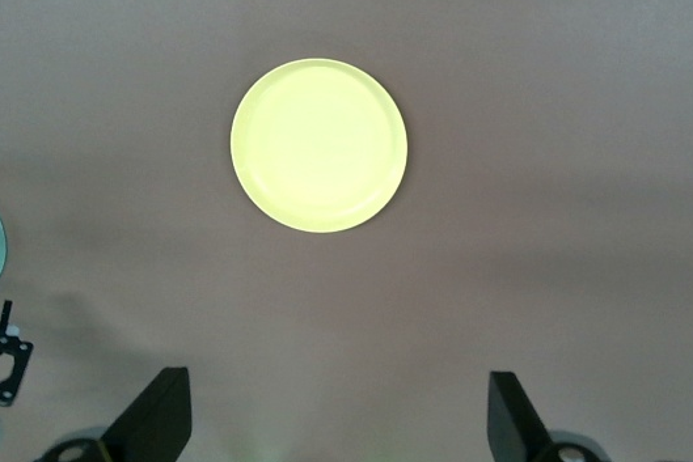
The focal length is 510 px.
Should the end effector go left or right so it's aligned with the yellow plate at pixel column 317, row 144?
Left

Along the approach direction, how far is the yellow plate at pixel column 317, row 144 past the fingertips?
391 millimetres

